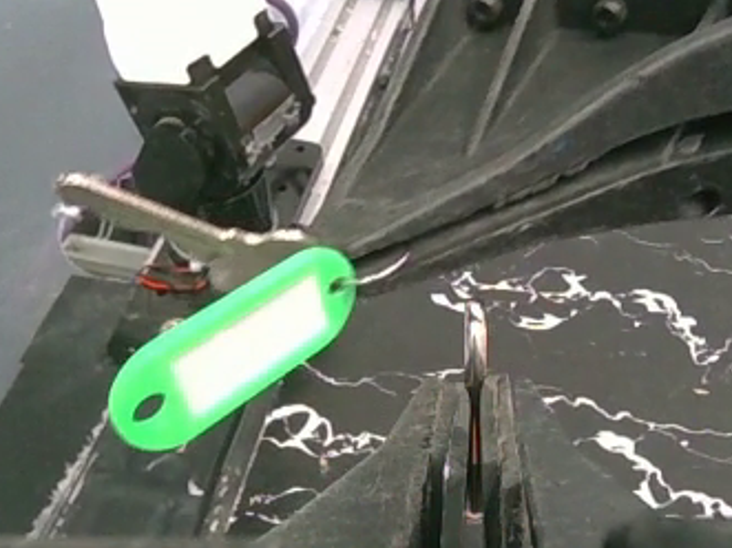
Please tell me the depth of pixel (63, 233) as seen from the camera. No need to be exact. roughly 0.56 m
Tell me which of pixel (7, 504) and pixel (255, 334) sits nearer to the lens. pixel (255, 334)
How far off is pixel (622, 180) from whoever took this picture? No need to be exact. roughly 0.17 m
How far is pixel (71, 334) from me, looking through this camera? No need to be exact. roughly 0.51 m
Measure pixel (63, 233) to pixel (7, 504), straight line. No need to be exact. roughly 0.18 m
